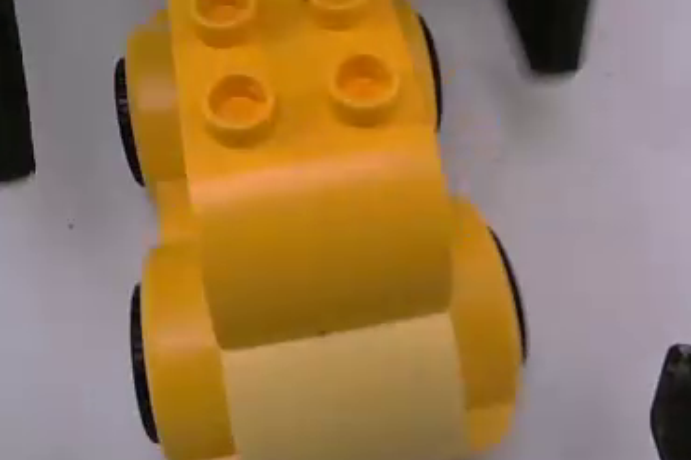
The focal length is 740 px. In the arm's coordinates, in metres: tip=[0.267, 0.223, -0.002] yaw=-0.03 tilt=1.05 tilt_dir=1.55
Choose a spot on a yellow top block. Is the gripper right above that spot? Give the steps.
Yellow top block: pixel (320, 208)
Where the gripper would land: (298, 393)
Error right in the picture ≈ 0.003 m
Error up in the picture ≈ 0.017 m
Picture right, in the arm's axes = (cos(yaw), sin(yaw)) = (cos(-0.03), sin(-0.03)) = (1.000, -0.030)
Picture up, in the arm's axes = (-sin(yaw), cos(yaw)) = (0.030, 1.000)
Move = error right × picture right + error up × picture up = 0.003 × (1.000, -0.030) + 0.017 × (0.030, 1.000) = (0.004, 0.017) m
Target = tip + move = (0.267, 0.223) + (0.004, 0.017) = (0.271, 0.240) m
Distance to move = √(0.004² + 0.017²) = 0.017 m
Lined up (within 0.02 m)? 0.017 < 0.02, so yes
